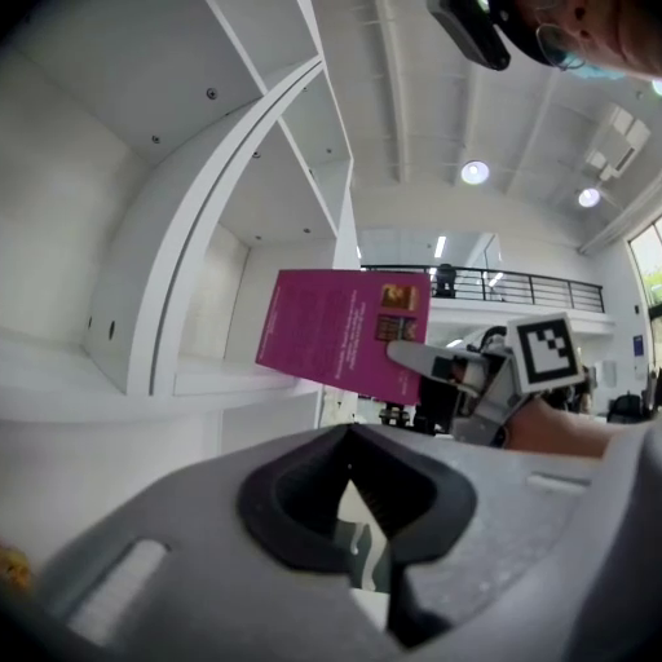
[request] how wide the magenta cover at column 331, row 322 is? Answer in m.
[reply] approximately 0.142 metres
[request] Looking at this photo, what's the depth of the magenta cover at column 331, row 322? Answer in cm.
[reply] approximately 23.6 centimetres
